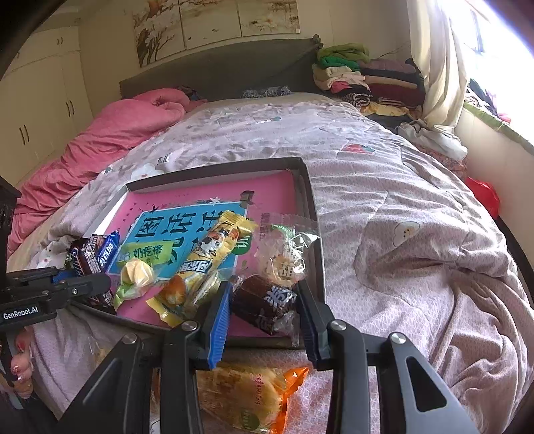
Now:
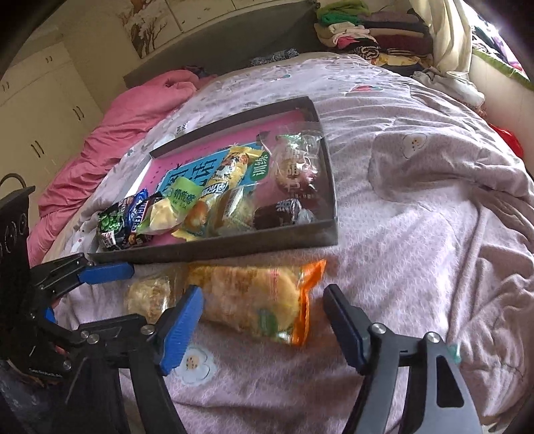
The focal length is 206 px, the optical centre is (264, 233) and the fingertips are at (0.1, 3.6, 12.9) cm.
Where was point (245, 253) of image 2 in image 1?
[226, 346]
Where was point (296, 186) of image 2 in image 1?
[286, 287]
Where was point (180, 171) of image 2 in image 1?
[155, 216]
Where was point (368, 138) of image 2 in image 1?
[360, 223]
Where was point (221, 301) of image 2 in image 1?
[202, 396]
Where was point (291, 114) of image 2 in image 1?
[281, 175]
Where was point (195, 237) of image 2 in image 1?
[170, 315]
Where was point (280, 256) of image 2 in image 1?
[262, 356]
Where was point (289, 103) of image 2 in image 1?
[280, 162]
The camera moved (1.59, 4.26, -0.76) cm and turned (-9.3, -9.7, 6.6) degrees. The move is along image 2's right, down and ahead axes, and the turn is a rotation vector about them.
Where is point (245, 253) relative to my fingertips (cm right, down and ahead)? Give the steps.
Match in image 1: (226, 346)
Lens distortion: too large to triangulate
Estimated depth ≈ 14.1 cm
Right of the camera = (x − centre x) × depth / focal length = (245 − 264) × 14.1 / 206 = -1.3 cm
Down from the camera = (y − centre y) × depth / focal length = (253 − 233) × 14.1 / 206 = 1.4 cm
Offset = (right, down, depth) − fingertips = (-1.3, 1.4, 14.1) − (0.1, 3.6, 12.9) = (-1.4, -2.2, 1.2) cm
Would closing now pinch that exact spot? no
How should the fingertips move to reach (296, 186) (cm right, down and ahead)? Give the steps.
Match in image 1: (286, 287)
Lens distortion: small
Without the rotation = (286, 287) rotated by (9.3, 9.7, -6.6) degrees = (325, 249)
Parallax in y = 249 − 186 = 63 px
Pixels from centre = 249 − 233 = 16 px
Depth = (focal length × move down − pixels from centre × move ahead) / parallax = (206 × 4.26 − 16 × (-0.76)) / 63 = (877.56 − (-12.16)) / 63 = 889.72 / 63 = 14.1 cm
Right of the camera = (x − centre x) × depth / focal length = (296 − 264) × 14.1 / 206 = 2.2 cm
Down from the camera = (y − centre y) × depth / focal length = (186 − 233) × 14.1 / 206 = -3.2 cm
Offset = (right, down, depth) − fingertips = (2.2, -3.2, 14.1) − (0.1, 3.6, 12.9) = (2.1, -6.8, 1.2) cm
Would closing now pinch that exact spot? no
